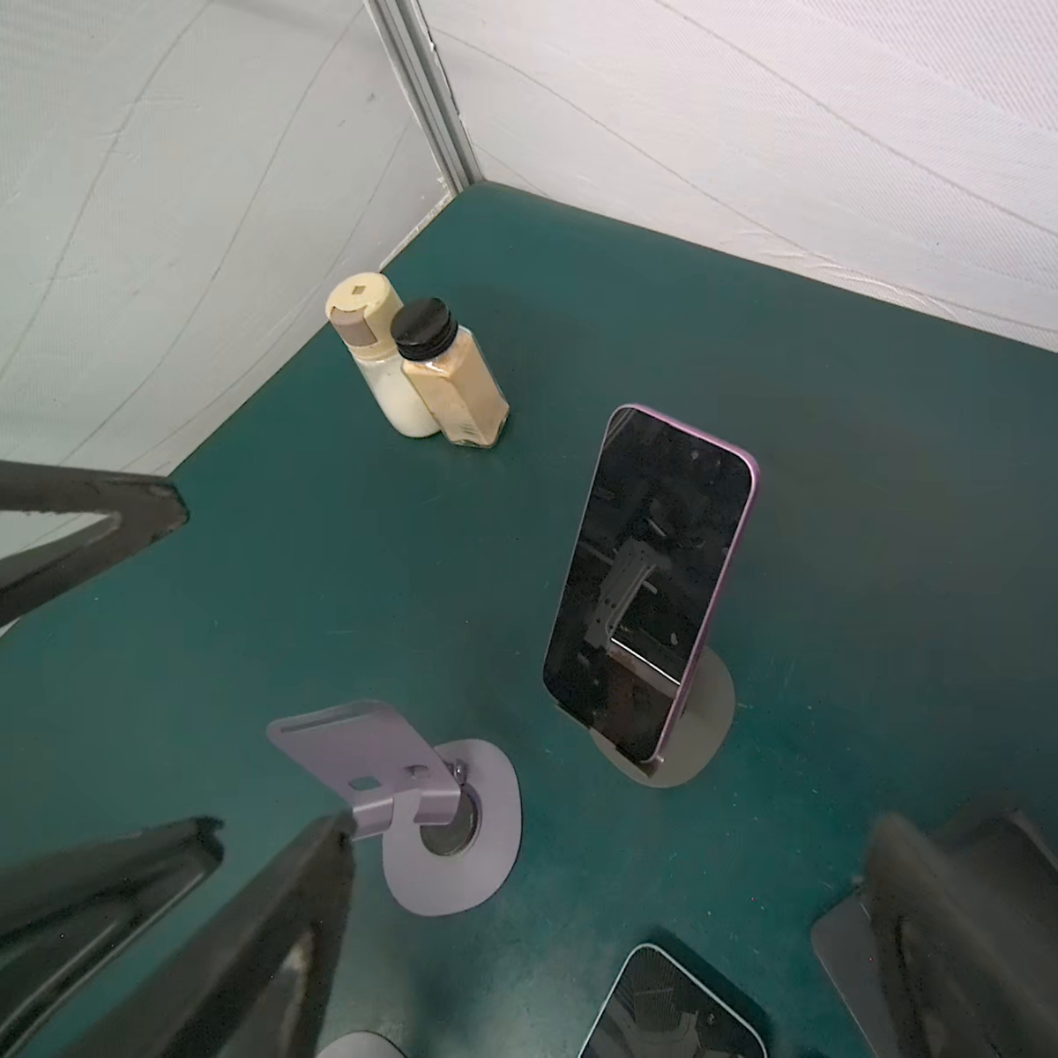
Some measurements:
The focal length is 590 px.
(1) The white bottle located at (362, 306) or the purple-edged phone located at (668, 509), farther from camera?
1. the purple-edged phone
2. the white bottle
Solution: 2
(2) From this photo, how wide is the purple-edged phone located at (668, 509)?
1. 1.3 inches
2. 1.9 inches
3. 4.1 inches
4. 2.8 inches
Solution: 4
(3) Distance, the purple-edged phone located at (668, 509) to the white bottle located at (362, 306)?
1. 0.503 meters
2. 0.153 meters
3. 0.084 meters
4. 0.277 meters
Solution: 4
